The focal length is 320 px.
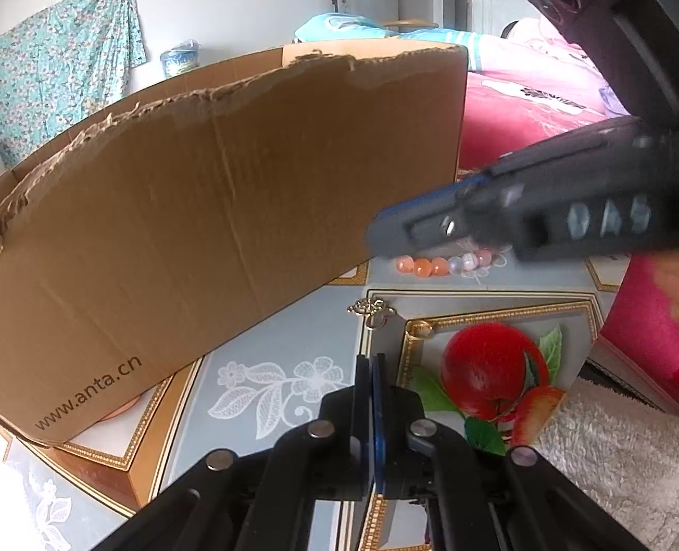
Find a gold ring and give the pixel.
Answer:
[419, 330]

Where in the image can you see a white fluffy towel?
[625, 471]

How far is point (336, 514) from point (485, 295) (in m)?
0.12

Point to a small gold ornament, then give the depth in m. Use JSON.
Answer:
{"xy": [373, 309], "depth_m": 0.156}

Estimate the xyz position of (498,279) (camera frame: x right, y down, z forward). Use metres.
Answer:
(0.088, 0.001, 0.162)

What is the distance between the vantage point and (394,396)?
0.09 m

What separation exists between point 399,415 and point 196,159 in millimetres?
101

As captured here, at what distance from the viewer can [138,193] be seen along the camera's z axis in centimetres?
8.7

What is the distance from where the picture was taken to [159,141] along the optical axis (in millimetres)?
82

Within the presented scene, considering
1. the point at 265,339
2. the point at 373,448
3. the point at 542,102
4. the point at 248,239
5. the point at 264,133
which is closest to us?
the point at 373,448

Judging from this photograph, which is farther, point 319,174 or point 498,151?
point 498,151

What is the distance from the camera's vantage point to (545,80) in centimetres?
45.6

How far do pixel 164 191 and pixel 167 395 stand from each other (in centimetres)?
9.4

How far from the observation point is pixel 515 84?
475 mm

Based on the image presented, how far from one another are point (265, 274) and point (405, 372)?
0.07m

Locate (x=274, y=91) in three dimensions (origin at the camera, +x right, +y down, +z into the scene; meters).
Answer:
(-0.023, -0.063, 0.095)

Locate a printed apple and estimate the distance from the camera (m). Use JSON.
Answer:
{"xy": [490, 367], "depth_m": 0.123}

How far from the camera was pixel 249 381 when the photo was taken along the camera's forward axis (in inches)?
5.22

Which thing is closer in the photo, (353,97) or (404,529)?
(404,529)

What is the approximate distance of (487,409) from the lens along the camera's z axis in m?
0.11

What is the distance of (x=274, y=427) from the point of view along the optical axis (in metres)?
0.12

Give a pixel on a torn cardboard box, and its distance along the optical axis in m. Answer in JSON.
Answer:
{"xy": [209, 210], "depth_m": 0.107}
